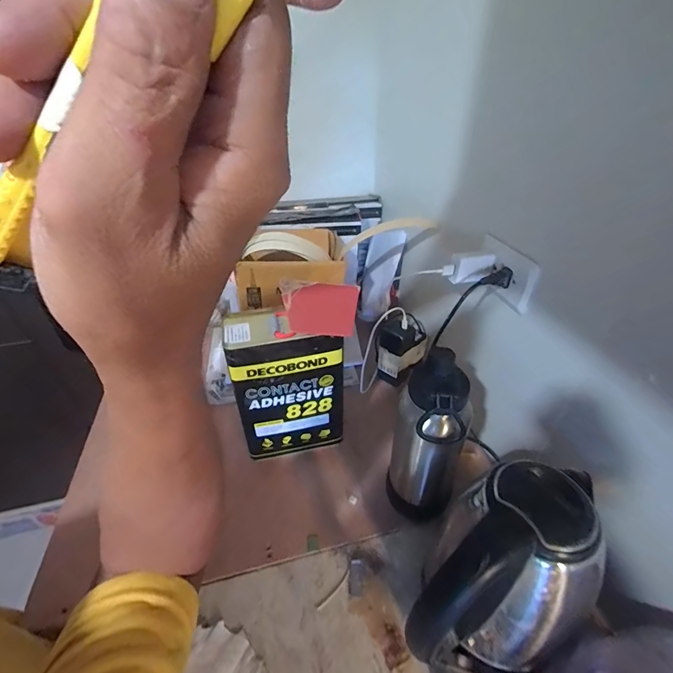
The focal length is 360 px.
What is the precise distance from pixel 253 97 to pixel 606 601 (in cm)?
54.5

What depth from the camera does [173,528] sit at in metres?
0.22

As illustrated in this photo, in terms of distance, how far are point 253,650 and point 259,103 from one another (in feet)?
1.70

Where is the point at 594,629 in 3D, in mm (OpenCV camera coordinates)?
(224, 255, 310)

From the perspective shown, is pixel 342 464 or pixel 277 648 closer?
pixel 277 648

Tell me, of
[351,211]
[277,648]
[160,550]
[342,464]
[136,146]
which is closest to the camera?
[136,146]

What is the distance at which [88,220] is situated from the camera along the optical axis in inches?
3.26

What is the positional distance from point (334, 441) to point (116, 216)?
22.36 inches

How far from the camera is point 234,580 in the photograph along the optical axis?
0.46 m

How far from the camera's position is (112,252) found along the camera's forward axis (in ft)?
0.29

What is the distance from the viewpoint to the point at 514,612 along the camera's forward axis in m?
0.33

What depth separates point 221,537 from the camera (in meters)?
0.50

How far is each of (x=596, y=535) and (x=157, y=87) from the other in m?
0.38

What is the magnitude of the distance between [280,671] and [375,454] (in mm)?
286

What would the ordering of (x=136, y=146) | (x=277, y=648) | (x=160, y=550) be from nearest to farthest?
1. (x=136, y=146)
2. (x=160, y=550)
3. (x=277, y=648)

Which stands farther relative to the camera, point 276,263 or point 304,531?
point 276,263

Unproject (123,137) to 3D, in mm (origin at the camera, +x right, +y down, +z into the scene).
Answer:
(-48, -45, 80)

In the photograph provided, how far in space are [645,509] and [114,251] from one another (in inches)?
28.43

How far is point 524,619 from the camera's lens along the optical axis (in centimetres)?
32.2

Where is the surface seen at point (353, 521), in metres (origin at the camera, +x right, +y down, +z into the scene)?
(0.024, 0.263, 0.509)

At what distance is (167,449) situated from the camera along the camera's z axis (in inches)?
6.98

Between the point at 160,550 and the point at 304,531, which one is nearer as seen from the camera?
the point at 160,550

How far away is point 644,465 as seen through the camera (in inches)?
23.84
